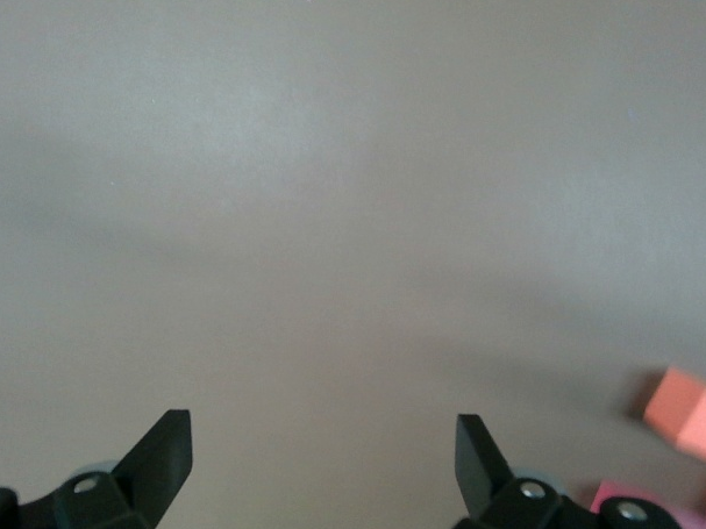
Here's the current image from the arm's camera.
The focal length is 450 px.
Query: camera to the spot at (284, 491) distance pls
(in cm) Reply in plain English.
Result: The distance from the camera to the spot at (284, 491) is 56.9 cm.
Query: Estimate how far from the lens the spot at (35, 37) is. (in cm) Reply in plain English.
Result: The estimated depth of the spot at (35, 37) from the camera is 50.4 cm.
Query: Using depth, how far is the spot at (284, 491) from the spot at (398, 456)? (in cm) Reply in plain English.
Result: The real-world distance between the spot at (284, 491) and the spot at (398, 456) is approximately 15.4 cm.
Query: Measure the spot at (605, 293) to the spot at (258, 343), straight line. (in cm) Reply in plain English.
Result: The segment joining the spot at (605, 293) and the spot at (258, 343) has a length of 40.3 cm.
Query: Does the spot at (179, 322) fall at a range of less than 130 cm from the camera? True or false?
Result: True.
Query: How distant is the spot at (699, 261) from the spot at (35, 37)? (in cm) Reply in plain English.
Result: The estimated distance from the spot at (699, 261) to the spot at (35, 37) is 77.9 cm.
